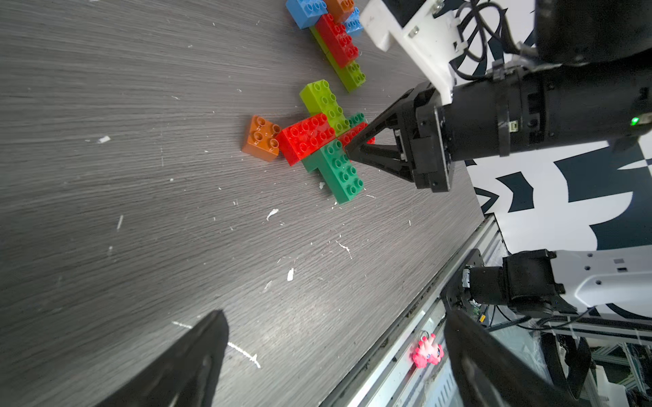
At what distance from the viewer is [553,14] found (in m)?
0.113

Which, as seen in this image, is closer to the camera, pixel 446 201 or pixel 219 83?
pixel 219 83

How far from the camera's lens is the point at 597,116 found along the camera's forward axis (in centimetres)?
13.6

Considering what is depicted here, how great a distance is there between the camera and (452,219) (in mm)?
502

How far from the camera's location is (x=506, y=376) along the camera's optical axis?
6.0 centimetres

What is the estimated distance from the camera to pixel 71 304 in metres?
0.135

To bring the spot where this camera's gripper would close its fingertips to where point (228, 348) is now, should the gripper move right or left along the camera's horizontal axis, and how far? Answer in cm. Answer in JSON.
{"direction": "left", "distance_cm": 8.2}

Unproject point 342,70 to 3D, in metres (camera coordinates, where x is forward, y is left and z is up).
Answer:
(0.342, -0.016, 0.176)

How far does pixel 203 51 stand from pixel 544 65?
0.928 ft

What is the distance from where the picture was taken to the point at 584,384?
0.678 metres

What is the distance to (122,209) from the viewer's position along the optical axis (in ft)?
0.524

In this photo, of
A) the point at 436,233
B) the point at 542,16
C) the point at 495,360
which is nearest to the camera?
the point at 495,360

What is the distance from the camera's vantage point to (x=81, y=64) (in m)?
0.165

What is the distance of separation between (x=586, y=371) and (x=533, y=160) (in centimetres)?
64.9

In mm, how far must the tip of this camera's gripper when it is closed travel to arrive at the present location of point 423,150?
129

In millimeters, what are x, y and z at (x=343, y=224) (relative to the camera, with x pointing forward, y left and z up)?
(292, -15, -35)

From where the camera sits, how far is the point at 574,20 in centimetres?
10.9

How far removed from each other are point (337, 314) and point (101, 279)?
202 millimetres

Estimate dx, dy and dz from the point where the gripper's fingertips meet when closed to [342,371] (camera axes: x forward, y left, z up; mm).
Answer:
(144, -10, -124)

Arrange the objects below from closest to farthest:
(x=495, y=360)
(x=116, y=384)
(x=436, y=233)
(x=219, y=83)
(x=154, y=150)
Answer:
(x=495, y=360), (x=116, y=384), (x=154, y=150), (x=219, y=83), (x=436, y=233)

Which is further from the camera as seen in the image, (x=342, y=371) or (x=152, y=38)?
(x=342, y=371)

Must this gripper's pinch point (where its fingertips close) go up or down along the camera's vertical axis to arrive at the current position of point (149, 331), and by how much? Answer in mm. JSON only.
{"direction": "down", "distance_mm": 36}

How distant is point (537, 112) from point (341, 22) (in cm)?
28.0

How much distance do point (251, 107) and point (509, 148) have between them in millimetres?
238

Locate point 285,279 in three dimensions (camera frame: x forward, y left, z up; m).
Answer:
(0.224, 0.046, -0.078)

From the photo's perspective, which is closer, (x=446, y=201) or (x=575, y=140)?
(x=575, y=140)

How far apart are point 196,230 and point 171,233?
0.054 ft
